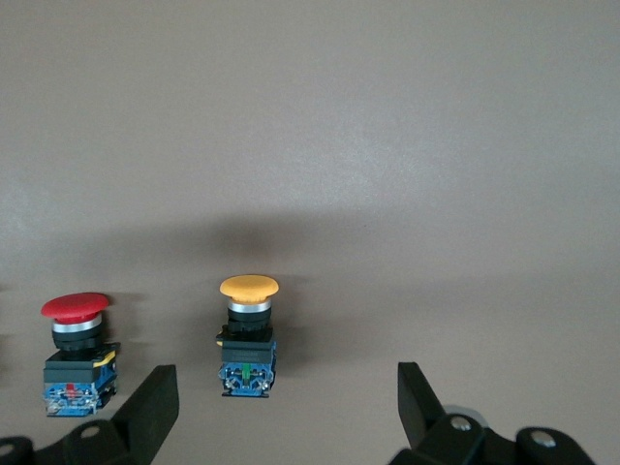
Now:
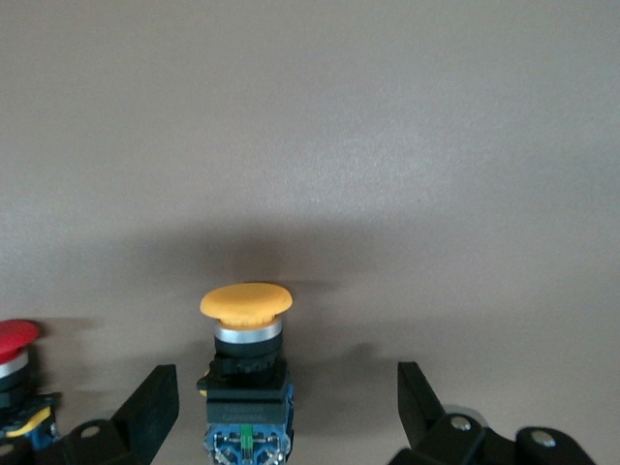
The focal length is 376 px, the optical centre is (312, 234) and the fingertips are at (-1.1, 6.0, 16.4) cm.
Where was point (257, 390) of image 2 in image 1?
[254, 342]
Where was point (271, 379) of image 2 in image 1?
[263, 336]
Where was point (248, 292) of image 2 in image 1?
[251, 280]
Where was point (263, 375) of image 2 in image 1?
[258, 333]
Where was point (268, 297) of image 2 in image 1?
[264, 285]
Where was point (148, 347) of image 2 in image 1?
[181, 314]
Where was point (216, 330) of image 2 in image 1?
[229, 304]
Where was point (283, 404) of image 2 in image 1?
[270, 352]
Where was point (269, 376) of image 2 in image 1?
[262, 334]
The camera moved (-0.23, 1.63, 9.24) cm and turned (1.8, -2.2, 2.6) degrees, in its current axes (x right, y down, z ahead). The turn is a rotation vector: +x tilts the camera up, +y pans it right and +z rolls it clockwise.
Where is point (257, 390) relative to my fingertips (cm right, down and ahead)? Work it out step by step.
Same point in image 1: (254, 342)
Lens distortion: small
With the camera's turn undone = (254, 342) rotated by (-1.8, 2.2, -2.6) degrees = (273, 357)
Parallax in y = 357 - 390 = -33 px
Pixels from centre = 357 - 234 = 123 px
Depth = (focal length × move down - pixels from centre × move ahead) / parallax = (376 × 1.63 - 123 × 9.24) / (-33) = (612.88 - 1136.52) / (-33) = -523.64 / (-33) = 15.9 cm
Right of the camera = (x - centre x) × depth / focal length = (257 - 312) × 15.9 / 376 = -2.3 cm
Down from the camera = (y - centre y) × depth / focal length = (390 - 234) × 15.9 / 376 = 6.6 cm
Offset = (right, down, depth) - fingertips = (-2.3, 6.6, 15.9) - (-1.1, 6.0, 16.4) = (-1.2, 0.6, -0.5) cm
Between the fingers? yes
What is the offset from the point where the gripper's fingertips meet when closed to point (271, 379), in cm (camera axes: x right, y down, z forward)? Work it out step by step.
Same point in image 1: (263, 336)
Lens distortion: small
With the camera's turn undone = (263, 336) rotated by (-1.8, 2.2, -2.6) degrees = (282, 350)
Parallax in y = 350 - 379 = -29 px
Pixels from centre = 350 - 234 = 116 px
Depth = (focal length × move down - pixels from centre × move ahead) / parallax = (376 × 1.63 - 116 × 9.24) / (-29) = (612.88 - 1071.84) / (-29) = -458.96 / (-29) = 15.8 cm
Right of the camera = (x - centre x) × depth / focal length = (271 - 312) × 15.8 / 376 = -1.7 cm
Down from the camera = (y - centre y) × depth / focal length = (379 - 234) × 15.8 / 376 = 6.1 cm
Offset = (right, down, depth) - fingertips = (-1.7, 6.1, 15.8) - (-1.1, 6.0, 16.4) = (-0.6, 0.1, -0.6) cm
Between the fingers? yes
